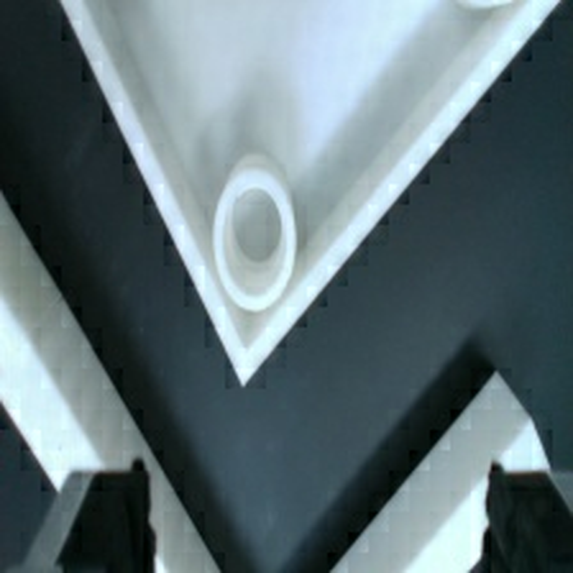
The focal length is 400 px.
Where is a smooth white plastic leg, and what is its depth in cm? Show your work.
Pixel: (254, 285)
Edges: (213, 234), (295, 234)
Size in the image = 295 - 213 = 82 px
Real size: about 3.2 cm
Distance = focal length * real size / size in the image = 400 * 3.2 / 82 = 15.6 cm
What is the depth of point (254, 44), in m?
0.172
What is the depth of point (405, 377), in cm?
20.3
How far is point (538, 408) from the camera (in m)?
0.208
